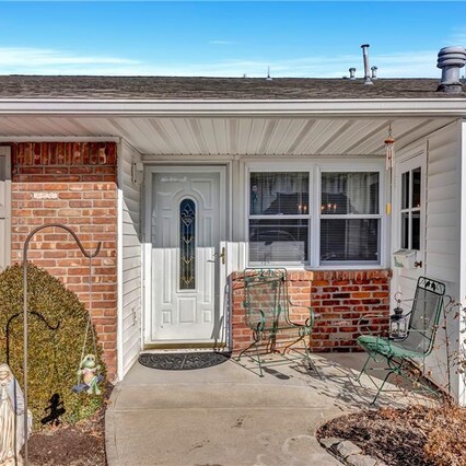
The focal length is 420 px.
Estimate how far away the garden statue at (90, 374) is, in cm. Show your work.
Opposite edges: (88, 353), (88, 394)
Actual size ≈ 27.9 cm
Apparent size = 394 - 353 = 41 px
Depth = focal length * actual size / apparent size = 420 * 27.9 / 41 = 285.8 cm
